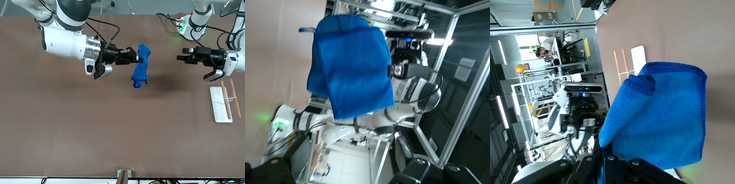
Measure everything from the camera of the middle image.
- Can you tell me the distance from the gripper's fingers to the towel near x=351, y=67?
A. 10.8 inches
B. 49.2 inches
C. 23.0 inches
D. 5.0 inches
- D.
